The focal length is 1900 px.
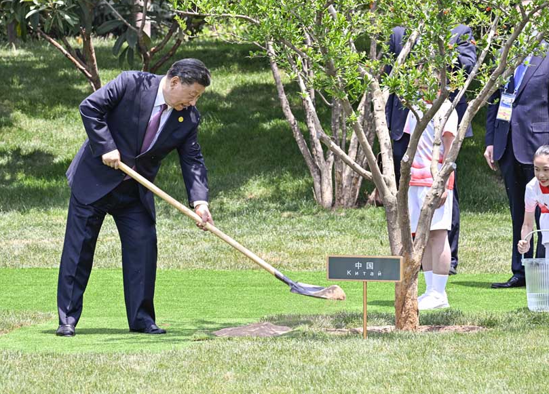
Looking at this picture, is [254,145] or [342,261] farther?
[254,145]

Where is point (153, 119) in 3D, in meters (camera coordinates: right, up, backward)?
(-0.77, 0.49, -11.97)

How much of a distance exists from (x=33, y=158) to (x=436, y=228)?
18006 millimetres

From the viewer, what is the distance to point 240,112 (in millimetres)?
34427

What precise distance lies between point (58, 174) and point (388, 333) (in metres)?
18.9

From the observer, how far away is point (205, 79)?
11.5 meters

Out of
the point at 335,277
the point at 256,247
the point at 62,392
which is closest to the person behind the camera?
the point at 62,392

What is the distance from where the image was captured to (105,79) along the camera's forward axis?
38165 mm

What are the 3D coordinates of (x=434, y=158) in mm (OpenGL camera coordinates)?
(1021, 247, -12101)

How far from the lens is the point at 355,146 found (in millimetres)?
26860

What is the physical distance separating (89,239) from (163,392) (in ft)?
12.7

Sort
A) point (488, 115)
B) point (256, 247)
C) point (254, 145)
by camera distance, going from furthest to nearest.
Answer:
1. point (254, 145)
2. point (256, 247)
3. point (488, 115)

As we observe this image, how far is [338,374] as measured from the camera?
9110 mm

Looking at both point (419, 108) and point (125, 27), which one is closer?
point (419, 108)

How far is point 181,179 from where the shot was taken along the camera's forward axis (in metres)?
29.3

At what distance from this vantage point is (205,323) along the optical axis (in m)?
13.0

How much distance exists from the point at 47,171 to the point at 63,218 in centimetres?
459

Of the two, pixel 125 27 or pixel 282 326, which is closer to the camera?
pixel 282 326

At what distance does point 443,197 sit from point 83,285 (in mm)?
2589

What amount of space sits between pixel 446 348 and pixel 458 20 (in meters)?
1.77

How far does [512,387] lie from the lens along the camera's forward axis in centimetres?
858

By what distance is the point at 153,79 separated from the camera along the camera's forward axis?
11.9 m

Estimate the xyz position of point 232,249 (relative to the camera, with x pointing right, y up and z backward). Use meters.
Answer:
(-0.48, -0.60, -21.65)
